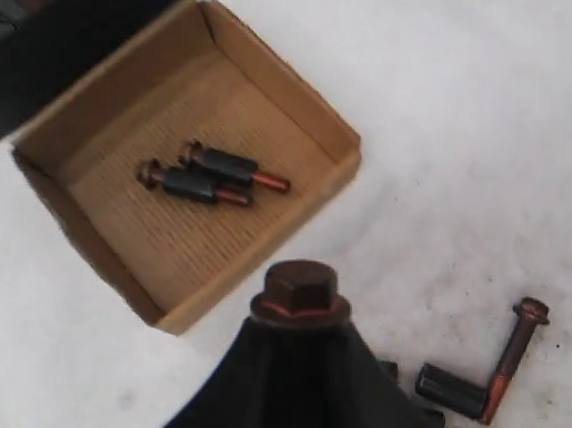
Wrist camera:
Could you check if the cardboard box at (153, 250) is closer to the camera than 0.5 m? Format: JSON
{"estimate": true}
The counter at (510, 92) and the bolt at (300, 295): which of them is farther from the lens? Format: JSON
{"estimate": "counter"}
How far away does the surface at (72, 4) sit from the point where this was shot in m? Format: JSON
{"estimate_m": 0.417}
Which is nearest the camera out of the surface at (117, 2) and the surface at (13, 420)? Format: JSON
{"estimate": "surface at (13, 420)"}
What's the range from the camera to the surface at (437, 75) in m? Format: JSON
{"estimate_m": 0.372}
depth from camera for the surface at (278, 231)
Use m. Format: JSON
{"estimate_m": 0.310}
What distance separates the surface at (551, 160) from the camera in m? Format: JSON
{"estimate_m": 0.348}
